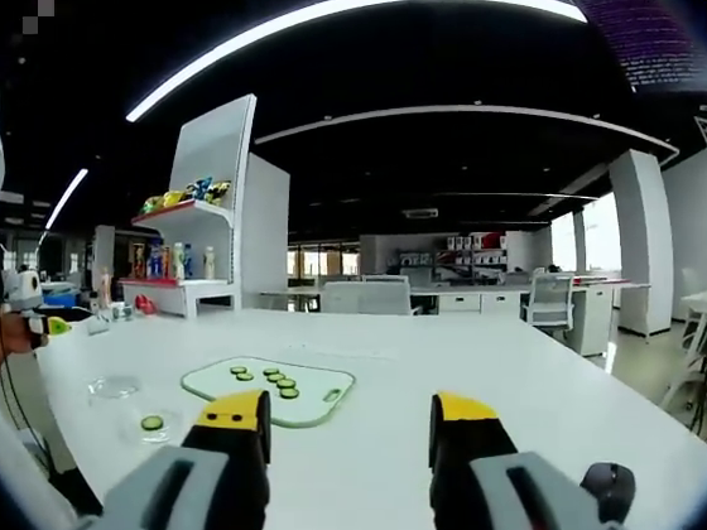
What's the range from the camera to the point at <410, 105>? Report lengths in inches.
100.9 in
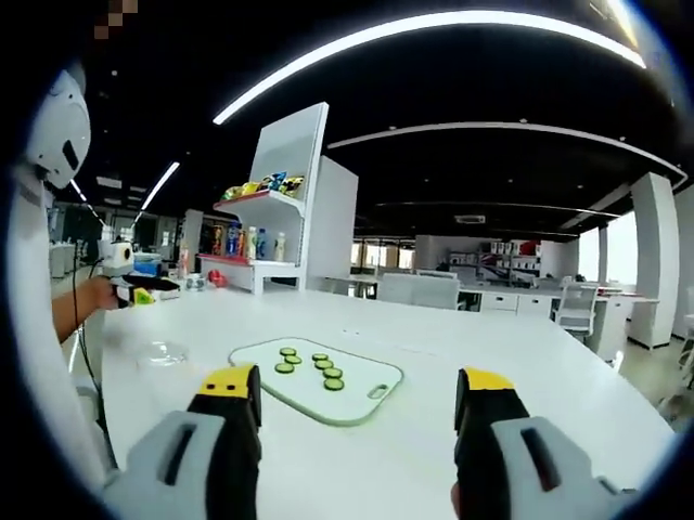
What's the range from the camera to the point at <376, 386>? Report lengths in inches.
12.4 in
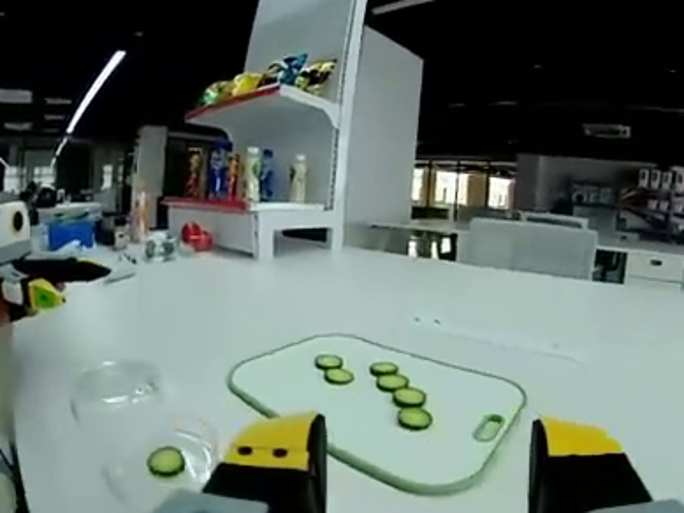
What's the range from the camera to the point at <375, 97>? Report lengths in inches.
121.3 in
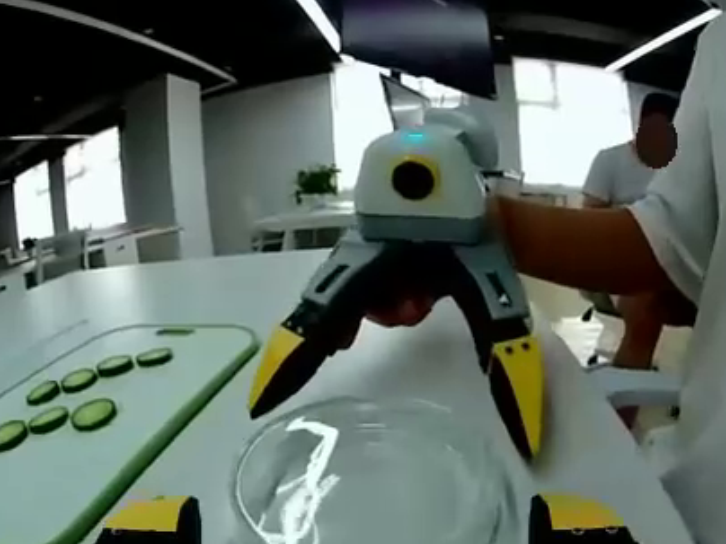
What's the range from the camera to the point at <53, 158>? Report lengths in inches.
189.3 in
